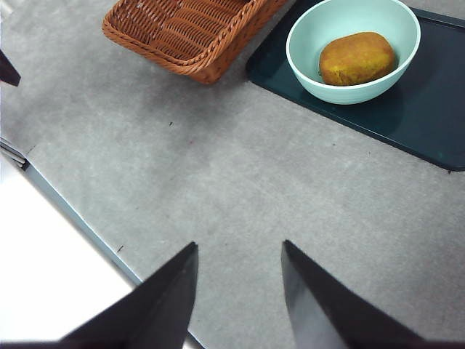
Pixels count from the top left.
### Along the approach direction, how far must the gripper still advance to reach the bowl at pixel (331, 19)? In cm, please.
28.5 centimetres.

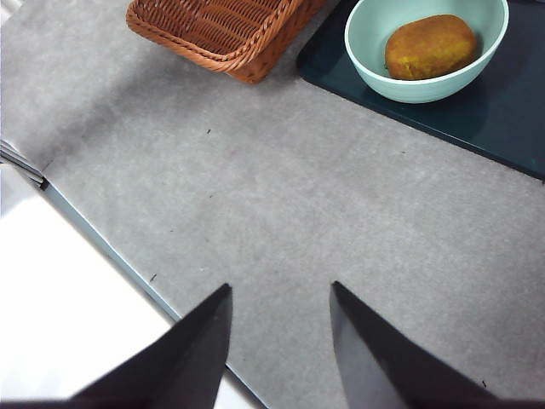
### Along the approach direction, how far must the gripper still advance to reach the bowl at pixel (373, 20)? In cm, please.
27.4 centimetres.

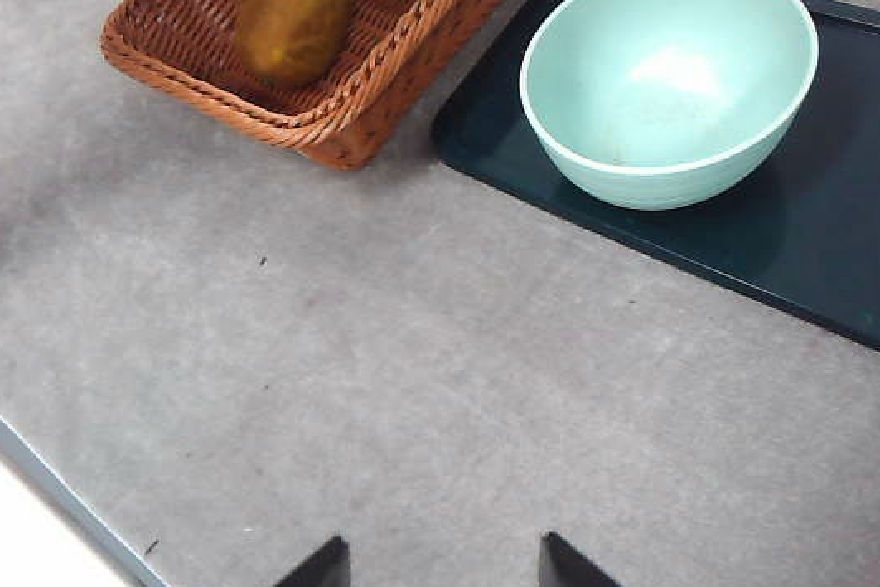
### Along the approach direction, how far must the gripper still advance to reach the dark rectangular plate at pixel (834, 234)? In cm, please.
22.0 centimetres.

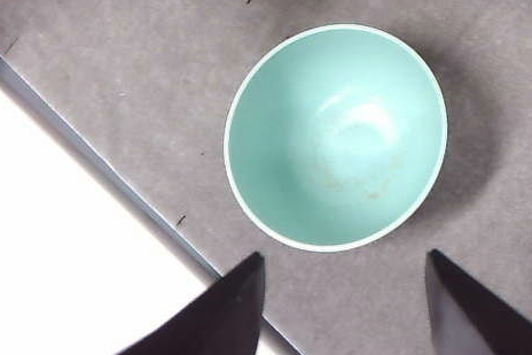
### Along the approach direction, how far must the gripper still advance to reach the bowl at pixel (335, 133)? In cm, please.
19.7 centimetres.

